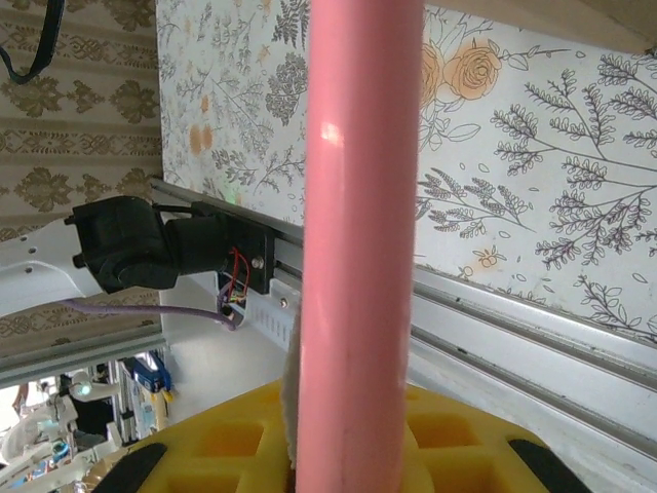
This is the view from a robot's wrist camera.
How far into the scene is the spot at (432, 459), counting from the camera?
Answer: Looks like 62 mm.
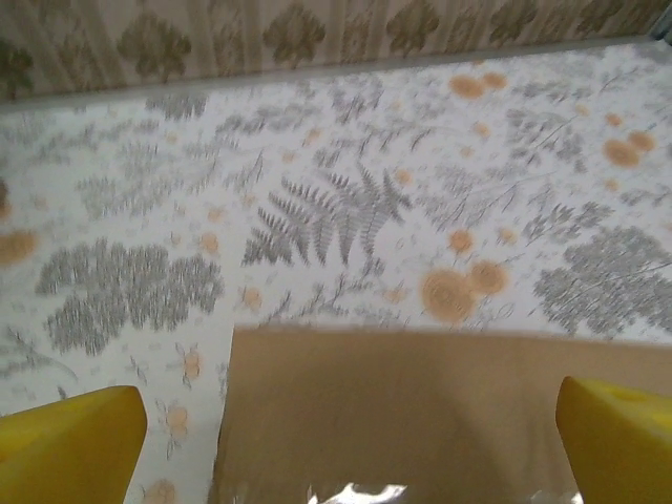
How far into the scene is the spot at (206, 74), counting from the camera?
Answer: Looks like 441 mm.
